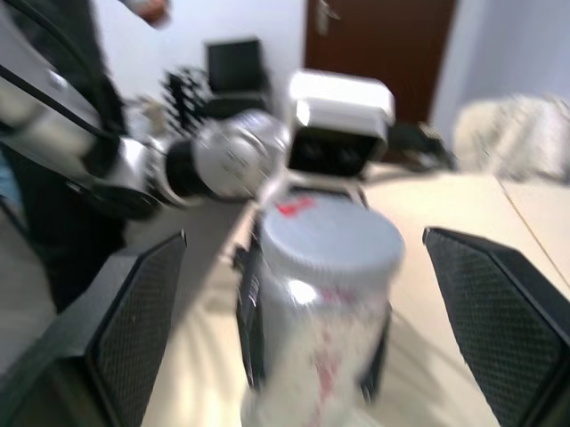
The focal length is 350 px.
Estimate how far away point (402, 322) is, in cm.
34.7
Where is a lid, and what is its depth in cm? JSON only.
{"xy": [323, 240], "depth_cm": 10.8}
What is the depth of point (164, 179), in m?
0.308
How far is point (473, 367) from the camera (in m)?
0.079
